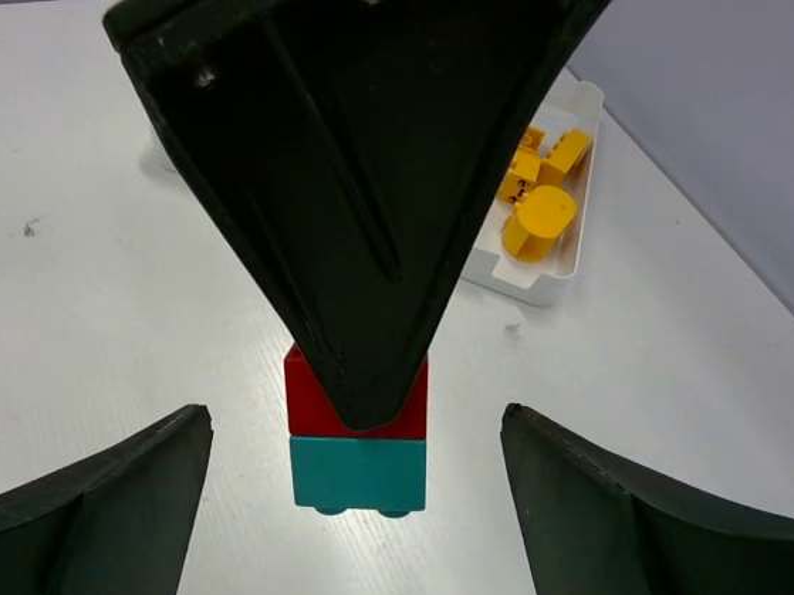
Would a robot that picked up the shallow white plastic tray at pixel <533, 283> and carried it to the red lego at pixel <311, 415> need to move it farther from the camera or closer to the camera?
closer

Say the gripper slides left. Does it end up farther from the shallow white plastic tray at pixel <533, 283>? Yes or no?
Yes

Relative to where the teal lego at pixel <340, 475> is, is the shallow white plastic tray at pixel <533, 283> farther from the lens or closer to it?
farther

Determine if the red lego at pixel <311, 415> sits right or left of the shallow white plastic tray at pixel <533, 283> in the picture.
left

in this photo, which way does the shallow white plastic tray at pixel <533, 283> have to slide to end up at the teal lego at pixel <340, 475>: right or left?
left

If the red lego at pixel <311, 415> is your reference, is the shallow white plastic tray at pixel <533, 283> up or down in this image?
up

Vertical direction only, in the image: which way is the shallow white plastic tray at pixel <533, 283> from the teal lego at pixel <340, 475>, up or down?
up

